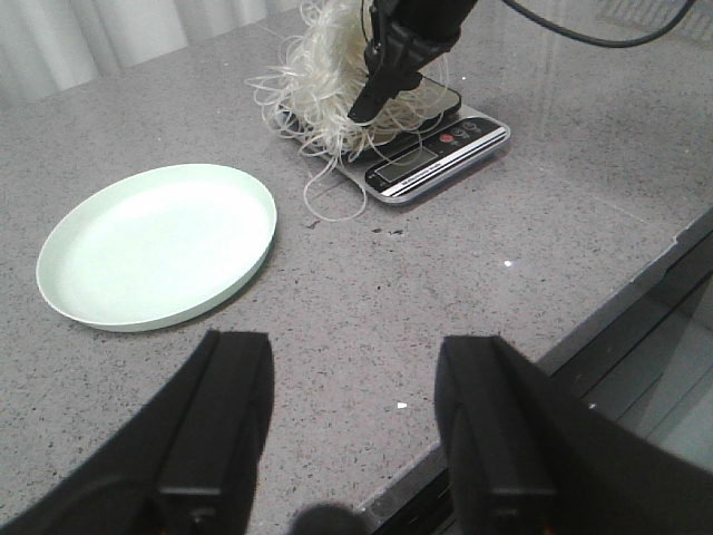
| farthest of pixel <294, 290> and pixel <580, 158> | pixel <580, 158> |
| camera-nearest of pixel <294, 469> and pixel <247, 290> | pixel <294, 469> |
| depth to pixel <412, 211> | 45 centimetres |
